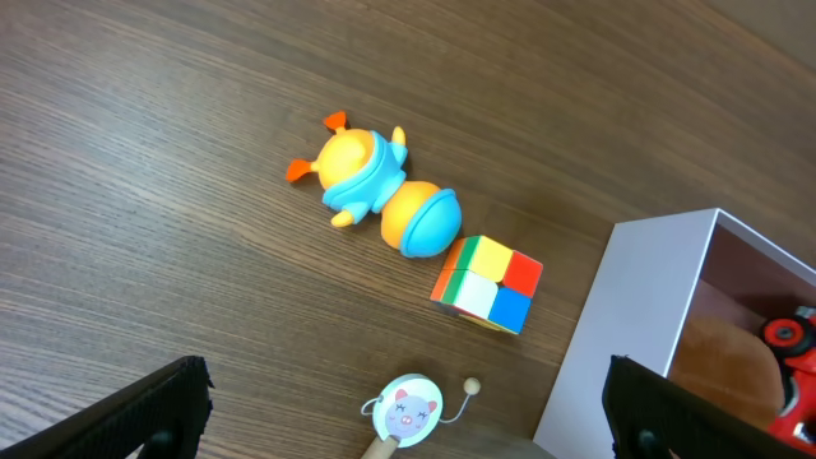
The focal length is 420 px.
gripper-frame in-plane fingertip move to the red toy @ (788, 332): right: 30.4 centimeters / down: 14.6 centimeters
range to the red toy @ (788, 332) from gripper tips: 38.7 centimeters
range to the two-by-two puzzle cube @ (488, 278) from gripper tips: 17.7 centimeters
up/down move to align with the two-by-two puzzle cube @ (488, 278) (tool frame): down: 7.2 centimeters
